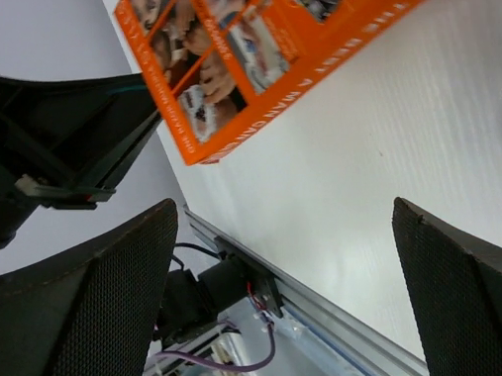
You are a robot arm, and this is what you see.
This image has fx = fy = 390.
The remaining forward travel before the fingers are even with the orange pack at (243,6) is 61 millimetres.
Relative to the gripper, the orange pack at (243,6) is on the left.
